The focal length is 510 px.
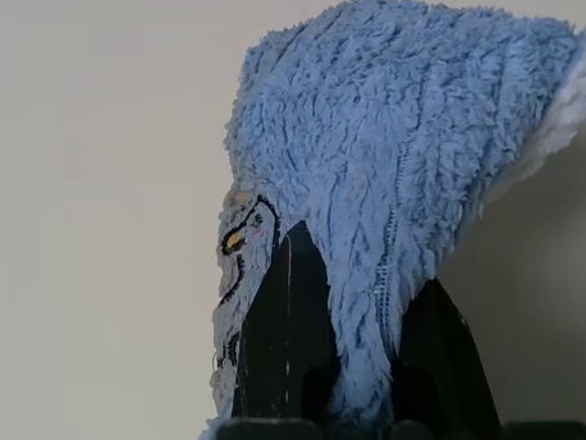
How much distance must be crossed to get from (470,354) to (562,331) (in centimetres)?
9.5

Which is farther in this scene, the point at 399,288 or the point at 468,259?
the point at 468,259

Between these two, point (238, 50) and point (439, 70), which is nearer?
point (439, 70)

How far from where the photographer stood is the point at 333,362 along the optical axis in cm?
8.1

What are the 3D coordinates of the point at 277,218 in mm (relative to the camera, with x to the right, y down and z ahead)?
(-4, -1, 112)

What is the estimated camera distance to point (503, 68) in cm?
9.3

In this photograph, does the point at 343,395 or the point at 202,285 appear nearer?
the point at 343,395

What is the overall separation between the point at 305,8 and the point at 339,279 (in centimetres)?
20.7

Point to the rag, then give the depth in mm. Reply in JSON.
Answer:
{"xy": [412, 164], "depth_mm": 90}

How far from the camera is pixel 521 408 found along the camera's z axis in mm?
153

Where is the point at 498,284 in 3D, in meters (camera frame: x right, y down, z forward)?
(0.070, 0.022, 0.169)

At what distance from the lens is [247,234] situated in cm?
12.1

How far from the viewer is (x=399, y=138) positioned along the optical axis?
9.2cm

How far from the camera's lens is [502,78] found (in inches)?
3.65

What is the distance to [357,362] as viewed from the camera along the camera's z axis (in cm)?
8.2

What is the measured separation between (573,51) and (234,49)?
0.669 feet

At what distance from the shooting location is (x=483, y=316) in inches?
6.61

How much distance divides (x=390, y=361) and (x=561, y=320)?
102 mm
